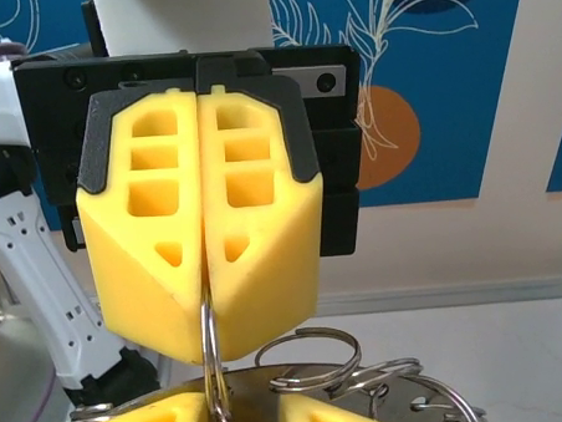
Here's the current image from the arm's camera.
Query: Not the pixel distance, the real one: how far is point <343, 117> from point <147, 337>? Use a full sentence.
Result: The 3D distance between point <343, 117> and point <147, 337> comes to 9.6cm.
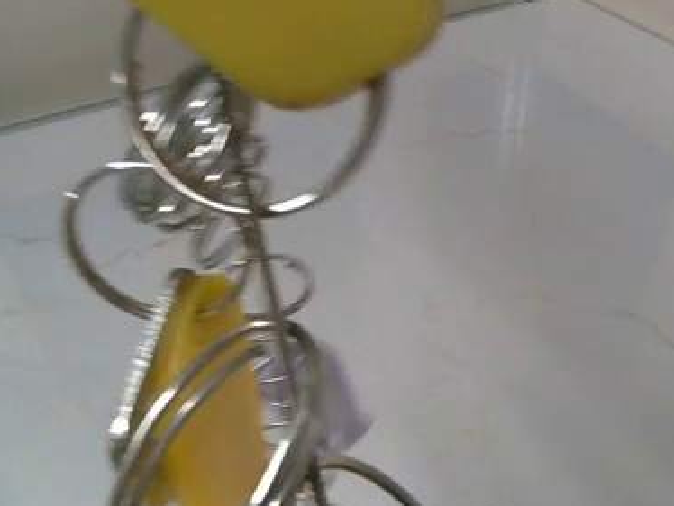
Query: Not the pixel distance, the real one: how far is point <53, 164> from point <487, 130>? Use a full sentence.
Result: The 3D distance between point <53, 164> and point <487, 130> comes to 33.1cm.
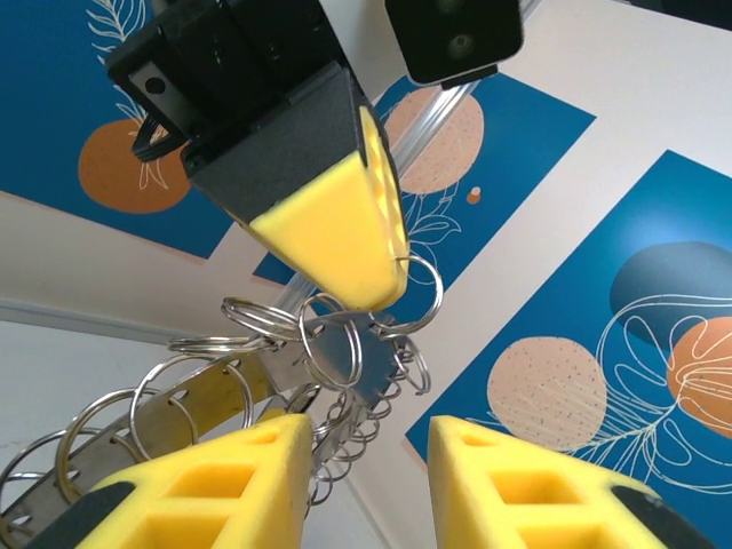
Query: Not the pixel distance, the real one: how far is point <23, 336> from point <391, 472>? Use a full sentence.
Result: The 3D distance between point <23, 336> and point <391, 472> comes to 59.7cm.
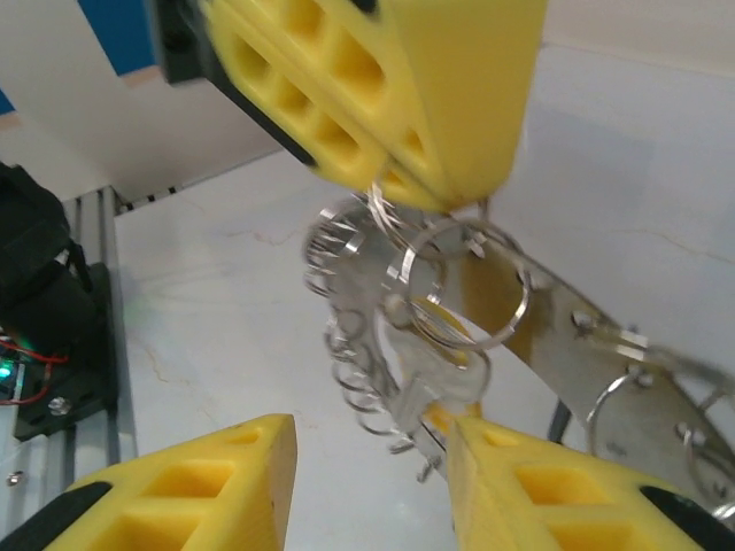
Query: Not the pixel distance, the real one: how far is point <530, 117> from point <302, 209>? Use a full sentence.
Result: The 3D distance between point <530, 117> and point <302, 209> comes to 30.1cm.
